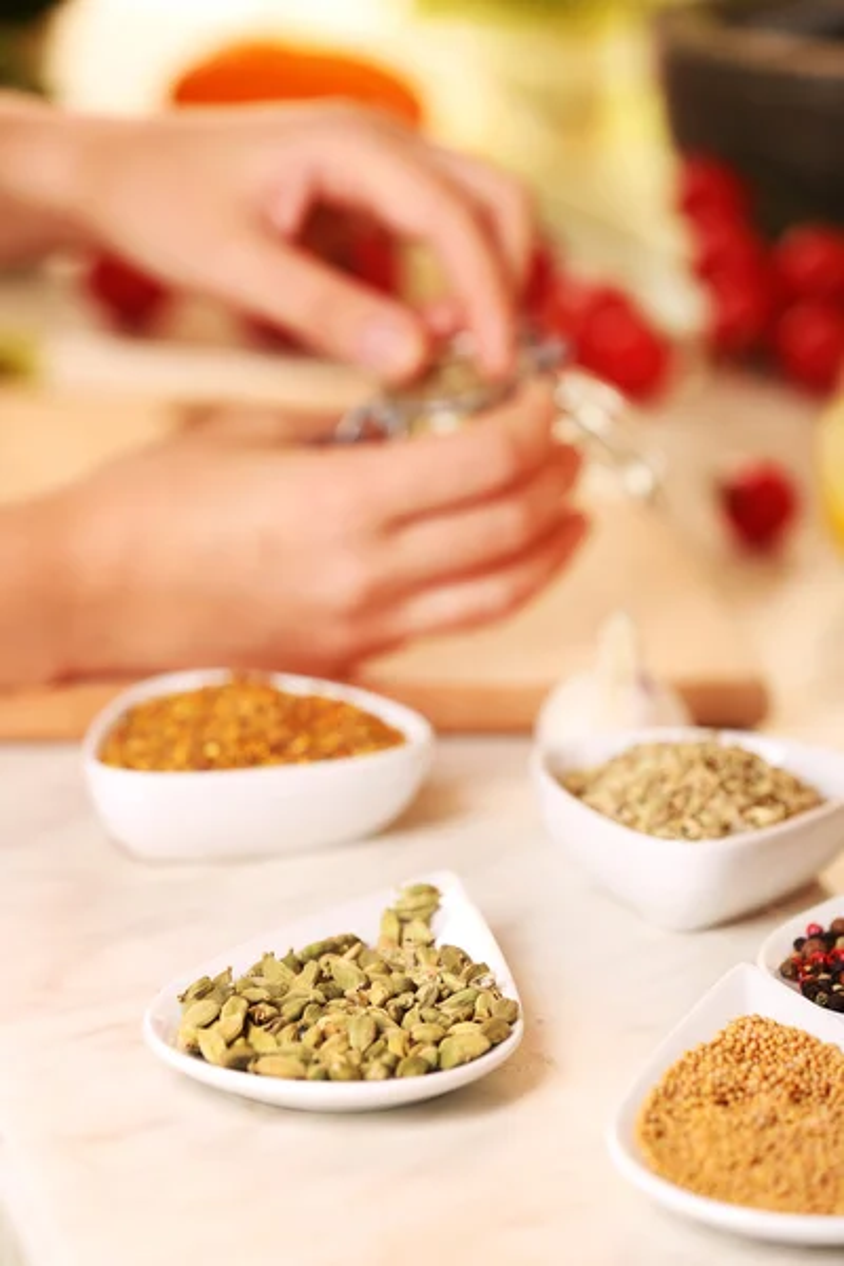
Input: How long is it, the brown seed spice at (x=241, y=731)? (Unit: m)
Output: Around 0.081m long.
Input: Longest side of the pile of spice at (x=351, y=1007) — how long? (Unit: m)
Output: It's 0.080m long.
